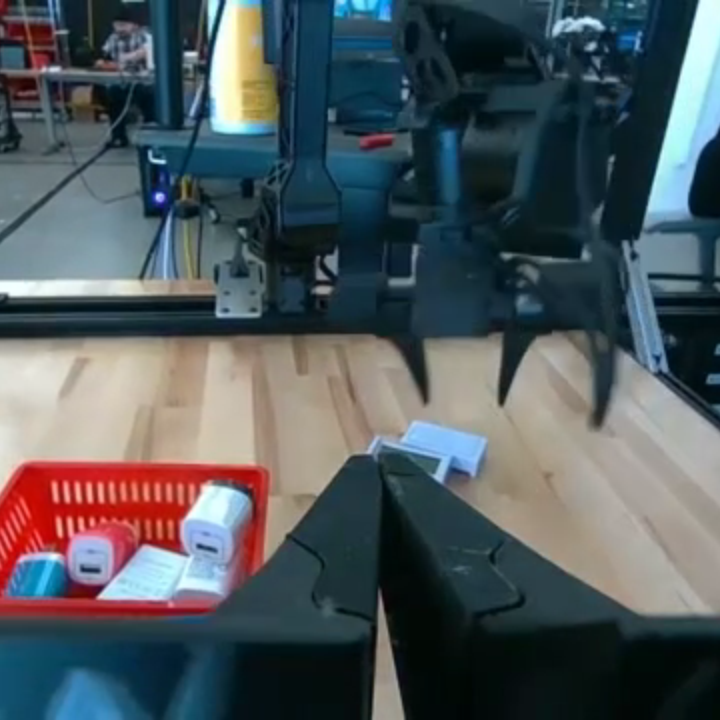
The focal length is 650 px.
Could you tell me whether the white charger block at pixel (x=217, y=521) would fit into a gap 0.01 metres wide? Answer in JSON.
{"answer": false}
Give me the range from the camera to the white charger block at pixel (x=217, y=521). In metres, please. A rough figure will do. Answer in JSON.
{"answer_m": 0.33}
